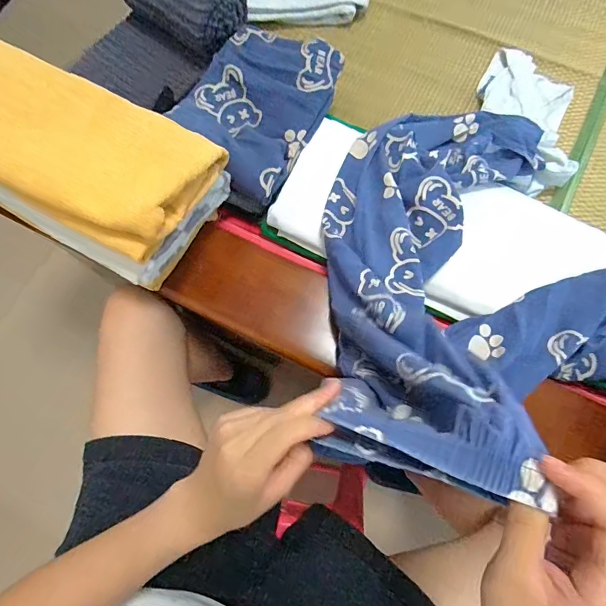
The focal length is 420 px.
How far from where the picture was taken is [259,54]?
0.575 metres

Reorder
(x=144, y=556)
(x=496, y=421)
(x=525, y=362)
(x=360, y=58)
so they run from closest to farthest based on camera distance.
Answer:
1. (x=496, y=421)
2. (x=144, y=556)
3. (x=525, y=362)
4. (x=360, y=58)

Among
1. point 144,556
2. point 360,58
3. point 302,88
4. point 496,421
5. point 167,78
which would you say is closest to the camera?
point 496,421

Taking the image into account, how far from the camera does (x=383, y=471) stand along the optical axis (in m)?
0.827

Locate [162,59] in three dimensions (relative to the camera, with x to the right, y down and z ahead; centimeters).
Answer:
(-22.0, -38.1, 65.7)

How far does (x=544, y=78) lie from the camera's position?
66.5 centimetres

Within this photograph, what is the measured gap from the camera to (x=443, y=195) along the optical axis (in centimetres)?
52.5

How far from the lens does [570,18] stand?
2.311 feet

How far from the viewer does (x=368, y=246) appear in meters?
0.518

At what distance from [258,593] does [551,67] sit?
0.842 metres

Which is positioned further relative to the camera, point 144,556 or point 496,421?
point 144,556

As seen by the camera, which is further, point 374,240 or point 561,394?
point 561,394

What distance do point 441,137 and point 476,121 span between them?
5.5 cm

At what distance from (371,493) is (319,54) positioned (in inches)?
32.19

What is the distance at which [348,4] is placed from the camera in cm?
69.4

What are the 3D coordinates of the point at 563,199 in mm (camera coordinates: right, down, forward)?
(378, -151, 608)

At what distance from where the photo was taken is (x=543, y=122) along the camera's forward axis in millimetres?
636

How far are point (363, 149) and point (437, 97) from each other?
10.77 inches

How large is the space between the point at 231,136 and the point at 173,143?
0.410ft

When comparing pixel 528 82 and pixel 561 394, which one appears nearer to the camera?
pixel 561 394

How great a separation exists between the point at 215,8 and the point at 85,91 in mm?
282

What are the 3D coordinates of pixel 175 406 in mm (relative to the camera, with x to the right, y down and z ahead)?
(-162, 131, 531)

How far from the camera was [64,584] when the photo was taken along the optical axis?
0.318m
